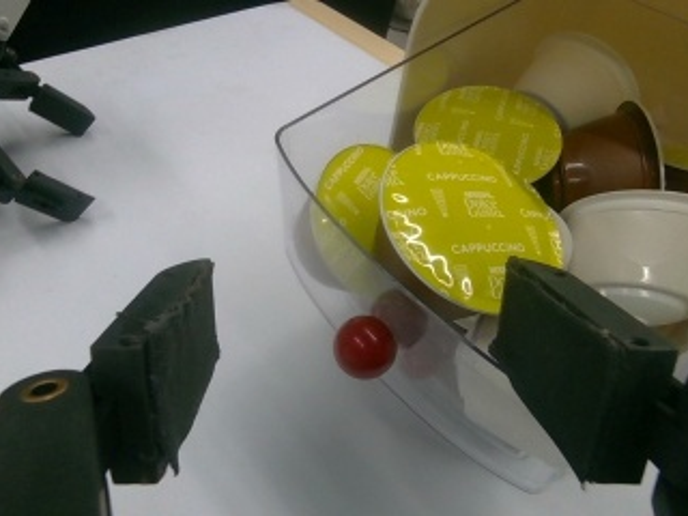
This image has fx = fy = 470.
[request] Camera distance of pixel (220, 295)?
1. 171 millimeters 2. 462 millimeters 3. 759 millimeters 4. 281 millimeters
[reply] 4. 281 millimeters
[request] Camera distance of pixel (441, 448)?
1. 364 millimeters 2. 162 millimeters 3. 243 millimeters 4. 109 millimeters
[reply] 3. 243 millimeters
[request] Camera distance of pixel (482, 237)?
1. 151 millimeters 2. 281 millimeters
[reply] 1. 151 millimeters
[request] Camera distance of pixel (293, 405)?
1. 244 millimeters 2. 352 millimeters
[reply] 1. 244 millimeters
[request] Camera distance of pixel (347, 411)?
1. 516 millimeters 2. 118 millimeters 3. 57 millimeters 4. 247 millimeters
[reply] 4. 247 millimeters
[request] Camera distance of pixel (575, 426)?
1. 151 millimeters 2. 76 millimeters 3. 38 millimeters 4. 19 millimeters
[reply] 2. 76 millimeters
